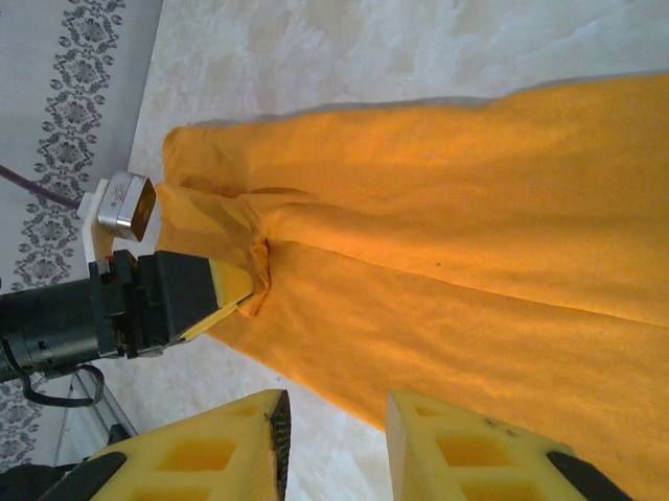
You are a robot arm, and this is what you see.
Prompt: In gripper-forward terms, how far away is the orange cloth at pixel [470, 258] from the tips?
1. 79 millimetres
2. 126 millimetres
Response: 2. 126 millimetres

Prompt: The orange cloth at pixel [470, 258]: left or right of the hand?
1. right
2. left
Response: 1. right

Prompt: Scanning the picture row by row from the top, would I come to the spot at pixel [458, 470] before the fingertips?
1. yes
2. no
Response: 2. no

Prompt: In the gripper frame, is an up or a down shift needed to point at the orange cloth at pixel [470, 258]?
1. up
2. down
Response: 2. down

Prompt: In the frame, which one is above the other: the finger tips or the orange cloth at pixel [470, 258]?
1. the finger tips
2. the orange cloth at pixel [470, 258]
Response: 2. the orange cloth at pixel [470, 258]

